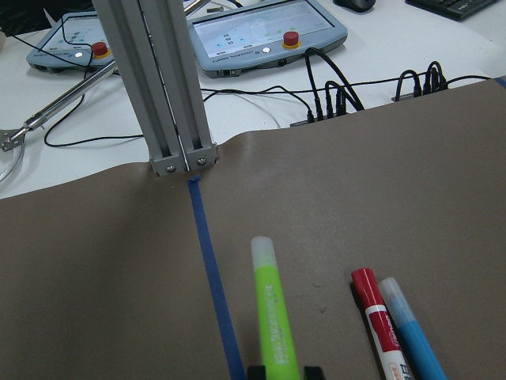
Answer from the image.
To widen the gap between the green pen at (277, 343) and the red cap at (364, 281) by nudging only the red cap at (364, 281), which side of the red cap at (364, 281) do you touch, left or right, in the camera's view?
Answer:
left
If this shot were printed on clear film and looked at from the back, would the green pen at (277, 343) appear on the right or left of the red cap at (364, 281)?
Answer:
right
